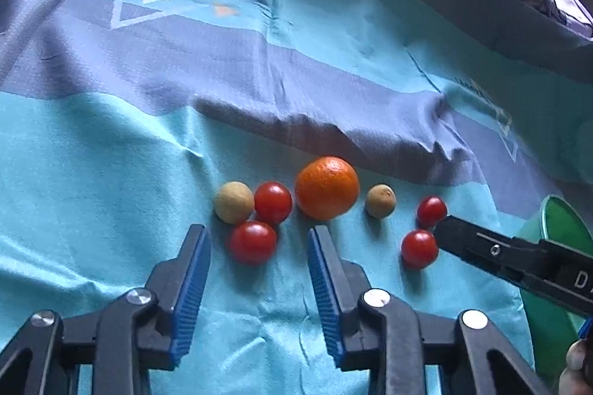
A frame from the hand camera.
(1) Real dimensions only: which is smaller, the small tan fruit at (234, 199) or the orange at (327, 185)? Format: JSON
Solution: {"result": "small tan fruit"}
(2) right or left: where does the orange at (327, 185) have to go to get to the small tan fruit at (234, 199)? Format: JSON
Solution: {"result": "left"}
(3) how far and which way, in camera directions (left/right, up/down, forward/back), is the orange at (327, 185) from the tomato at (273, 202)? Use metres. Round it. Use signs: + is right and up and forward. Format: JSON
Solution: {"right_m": 0.04, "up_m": 0.01, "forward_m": 0.00}
